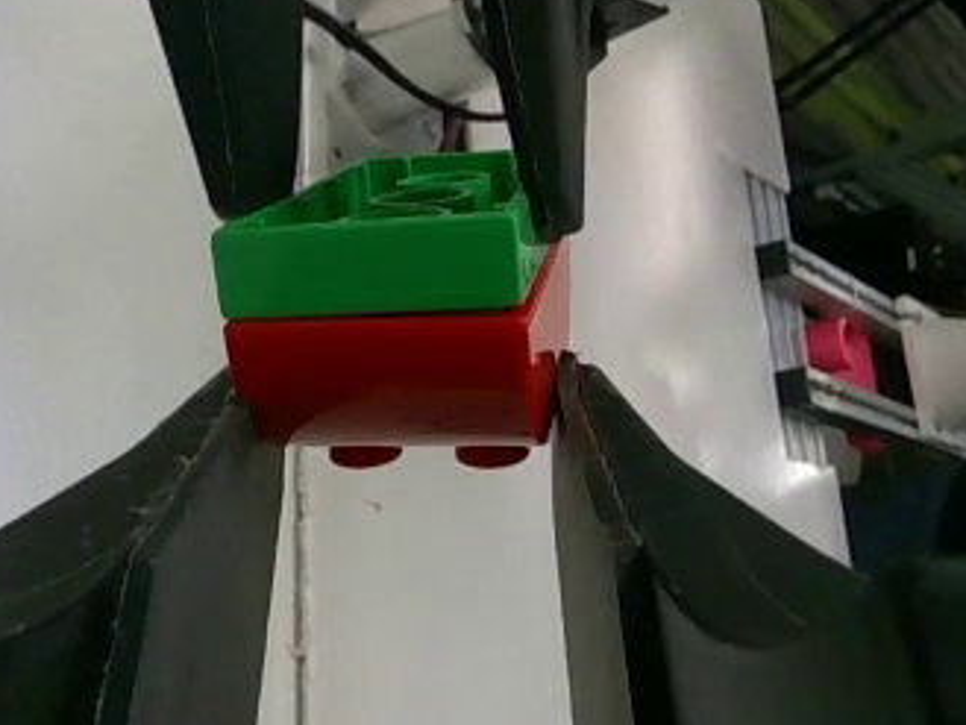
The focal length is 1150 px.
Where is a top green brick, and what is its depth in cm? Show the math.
Position in the image: (406, 233)
Edge pixels: (212, 243), (532, 229)
Apparent span = √((532 − 212)² + (243 − 229)²) = 320 px
Actual span ≈ 3.3 cm
Distance = focal length × actual span ÷ apparent span = 1150 × 3.3 ÷ 320 = 11.9 cm
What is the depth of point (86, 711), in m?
0.07
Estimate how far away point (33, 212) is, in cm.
41.3
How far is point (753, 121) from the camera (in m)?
1.01
